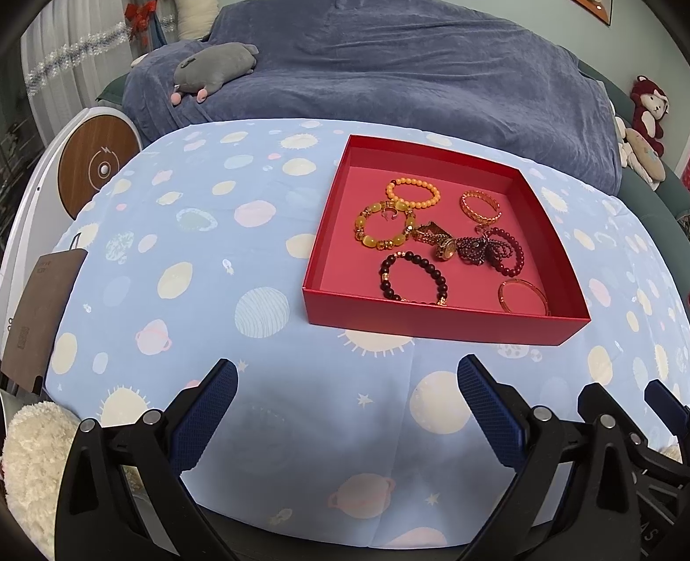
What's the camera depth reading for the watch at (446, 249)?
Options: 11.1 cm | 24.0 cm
24.0 cm
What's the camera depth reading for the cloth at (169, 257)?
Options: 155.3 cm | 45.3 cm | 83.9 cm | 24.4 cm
24.4 cm
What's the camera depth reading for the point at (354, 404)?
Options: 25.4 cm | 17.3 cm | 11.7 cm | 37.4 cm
17.3 cm
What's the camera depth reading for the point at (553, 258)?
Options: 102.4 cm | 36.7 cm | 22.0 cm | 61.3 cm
22.0 cm
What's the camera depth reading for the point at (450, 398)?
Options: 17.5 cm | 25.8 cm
17.5 cm
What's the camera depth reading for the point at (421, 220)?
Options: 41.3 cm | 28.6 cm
28.6 cm
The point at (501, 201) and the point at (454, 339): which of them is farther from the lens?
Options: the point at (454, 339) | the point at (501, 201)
the point at (501, 201)
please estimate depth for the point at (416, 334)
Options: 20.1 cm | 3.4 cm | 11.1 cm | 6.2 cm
20.1 cm
